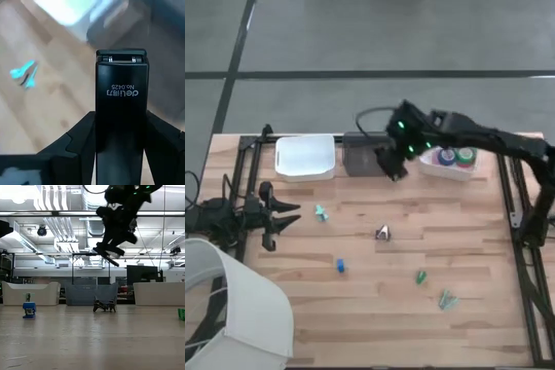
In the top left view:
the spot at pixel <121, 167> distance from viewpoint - 0.094 meters
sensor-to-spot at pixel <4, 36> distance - 0.415 meters
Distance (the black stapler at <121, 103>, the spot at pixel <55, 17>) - 0.266 meters
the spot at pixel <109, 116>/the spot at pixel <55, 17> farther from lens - the spot at pixel <55, 17>
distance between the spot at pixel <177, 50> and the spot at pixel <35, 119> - 0.301 meters
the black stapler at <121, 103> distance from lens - 0.086 meters
